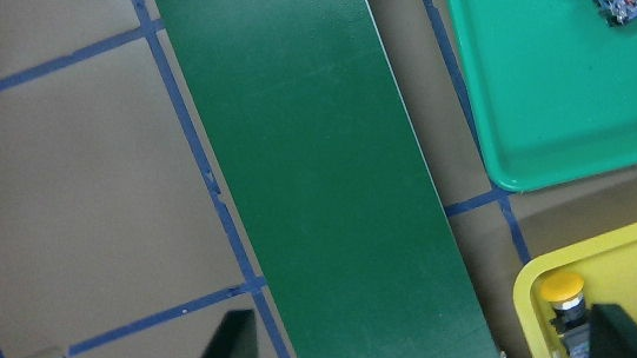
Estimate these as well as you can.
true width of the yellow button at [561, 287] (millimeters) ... 35
